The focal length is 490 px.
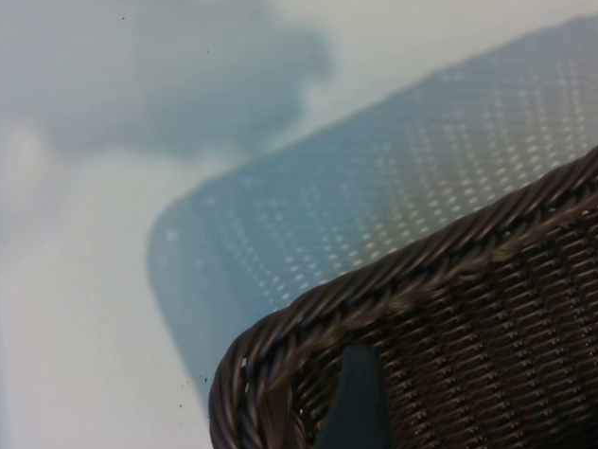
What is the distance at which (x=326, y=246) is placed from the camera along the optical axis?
286 millimetres

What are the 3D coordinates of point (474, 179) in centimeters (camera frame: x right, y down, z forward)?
(10.5, -2.7, 29.2)

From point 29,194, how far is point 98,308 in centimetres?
7.2

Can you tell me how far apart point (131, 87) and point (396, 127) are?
0.153 meters

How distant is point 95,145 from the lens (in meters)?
0.273

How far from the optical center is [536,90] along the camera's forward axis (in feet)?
0.970

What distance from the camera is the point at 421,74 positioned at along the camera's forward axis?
289 millimetres

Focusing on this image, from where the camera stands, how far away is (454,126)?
0.292m

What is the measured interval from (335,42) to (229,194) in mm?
109

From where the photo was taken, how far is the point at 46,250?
0.888 feet

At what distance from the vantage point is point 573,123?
29.8 centimetres

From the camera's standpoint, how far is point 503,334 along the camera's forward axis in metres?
0.279

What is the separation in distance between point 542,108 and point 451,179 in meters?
0.071

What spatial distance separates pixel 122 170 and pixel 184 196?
0.120 ft

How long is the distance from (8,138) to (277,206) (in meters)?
0.151

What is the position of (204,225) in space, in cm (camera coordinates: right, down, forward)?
(-5.4, 0.1, 27.9)

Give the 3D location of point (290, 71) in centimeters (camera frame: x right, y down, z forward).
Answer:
(-0.5, -8.9, 28.2)

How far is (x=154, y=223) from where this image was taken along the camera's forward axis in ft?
0.905
